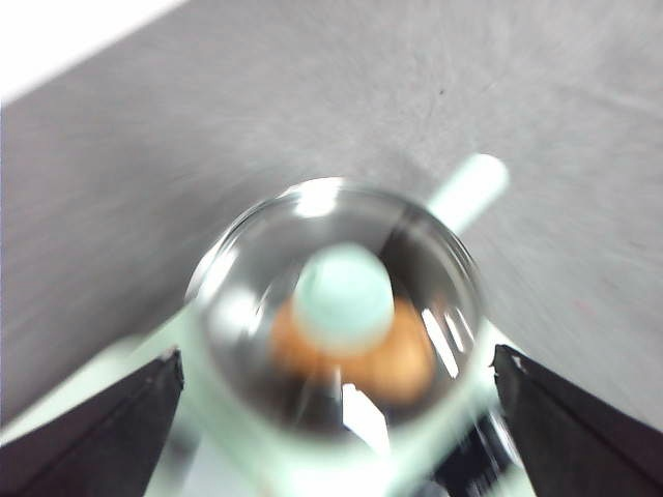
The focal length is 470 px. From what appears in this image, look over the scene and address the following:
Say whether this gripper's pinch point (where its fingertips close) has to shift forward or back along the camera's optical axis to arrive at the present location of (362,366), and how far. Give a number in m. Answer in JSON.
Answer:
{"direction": "forward", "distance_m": 0.125}

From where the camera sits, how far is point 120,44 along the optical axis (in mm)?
494

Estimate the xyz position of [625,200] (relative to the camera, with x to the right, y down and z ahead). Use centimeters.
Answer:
(27.7, -4.7, 45.8)

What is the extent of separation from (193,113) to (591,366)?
16.82 inches

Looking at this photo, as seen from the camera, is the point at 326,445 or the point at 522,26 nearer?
the point at 326,445

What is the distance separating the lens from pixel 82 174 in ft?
1.414

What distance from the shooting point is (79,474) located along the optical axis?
8.2 centimetres

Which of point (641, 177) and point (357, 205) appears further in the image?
point (641, 177)

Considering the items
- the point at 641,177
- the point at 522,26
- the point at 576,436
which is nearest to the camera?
the point at 576,436

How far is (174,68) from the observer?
1.591 feet

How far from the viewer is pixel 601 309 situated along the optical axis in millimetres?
411

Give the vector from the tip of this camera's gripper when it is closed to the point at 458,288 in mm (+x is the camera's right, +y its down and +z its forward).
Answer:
(64, -8, 133)

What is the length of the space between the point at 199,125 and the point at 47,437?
41.7cm

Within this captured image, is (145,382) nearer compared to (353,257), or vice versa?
(145,382)

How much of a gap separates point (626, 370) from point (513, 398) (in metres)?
0.352

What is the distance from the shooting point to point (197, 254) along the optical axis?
0.407 meters

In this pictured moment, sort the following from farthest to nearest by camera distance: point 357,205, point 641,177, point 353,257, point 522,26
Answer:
1. point 522,26
2. point 641,177
3. point 357,205
4. point 353,257

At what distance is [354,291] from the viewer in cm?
21.0

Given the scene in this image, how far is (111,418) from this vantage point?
0.090 metres

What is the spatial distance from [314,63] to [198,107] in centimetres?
13.1

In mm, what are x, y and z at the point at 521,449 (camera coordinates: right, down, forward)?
(41, 45, 106)

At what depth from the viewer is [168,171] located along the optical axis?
438mm

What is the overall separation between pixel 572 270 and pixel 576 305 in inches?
1.30

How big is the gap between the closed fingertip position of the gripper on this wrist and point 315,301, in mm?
96

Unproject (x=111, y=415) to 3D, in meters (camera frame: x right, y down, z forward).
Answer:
(-0.044, 0.032, 0.091)

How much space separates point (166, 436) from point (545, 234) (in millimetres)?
404

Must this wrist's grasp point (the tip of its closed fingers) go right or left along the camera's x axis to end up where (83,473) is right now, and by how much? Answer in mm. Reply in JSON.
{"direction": "left", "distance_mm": 46}
